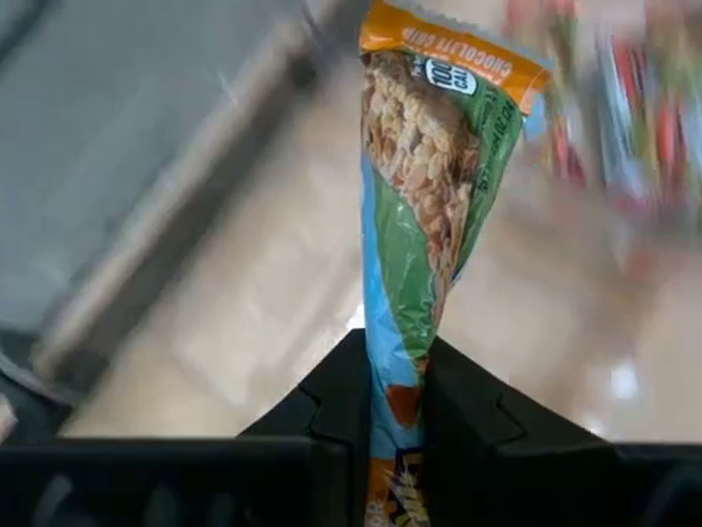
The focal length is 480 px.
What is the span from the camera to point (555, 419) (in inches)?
2.54

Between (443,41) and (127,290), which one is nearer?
(443,41)

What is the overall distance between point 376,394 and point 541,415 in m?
0.03

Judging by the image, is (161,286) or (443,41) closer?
(443,41)

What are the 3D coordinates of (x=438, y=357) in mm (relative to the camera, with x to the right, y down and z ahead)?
(16, 17, 85)

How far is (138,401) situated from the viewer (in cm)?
26.7

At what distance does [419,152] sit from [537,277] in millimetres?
208

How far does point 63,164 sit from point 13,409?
0.517 feet

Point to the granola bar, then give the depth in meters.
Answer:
(440, 191), 0.069 meters

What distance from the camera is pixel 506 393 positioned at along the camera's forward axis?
0.238 ft

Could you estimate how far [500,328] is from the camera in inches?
9.90

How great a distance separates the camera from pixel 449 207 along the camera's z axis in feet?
0.23

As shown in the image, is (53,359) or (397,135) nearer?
(397,135)

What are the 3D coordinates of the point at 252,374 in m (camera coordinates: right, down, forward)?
(-0.055, 0.061, 0.262)

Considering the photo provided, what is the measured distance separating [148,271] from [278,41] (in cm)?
17.0

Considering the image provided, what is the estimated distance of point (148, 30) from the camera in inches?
13.06

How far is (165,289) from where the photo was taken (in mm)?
280

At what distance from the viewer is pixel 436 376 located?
0.08m
